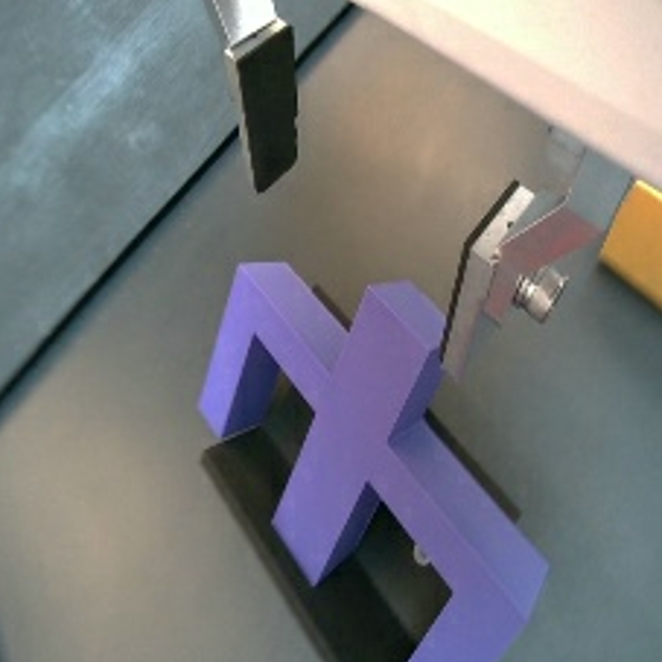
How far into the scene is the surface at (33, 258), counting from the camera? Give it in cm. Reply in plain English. That's 29.8 cm.
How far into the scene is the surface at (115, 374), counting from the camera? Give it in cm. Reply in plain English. That's 29.4 cm.
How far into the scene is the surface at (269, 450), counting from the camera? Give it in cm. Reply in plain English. That's 24.4 cm.
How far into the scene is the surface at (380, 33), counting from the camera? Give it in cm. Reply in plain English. That's 34.4 cm.
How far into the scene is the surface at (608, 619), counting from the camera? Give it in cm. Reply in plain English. That's 19.8 cm.
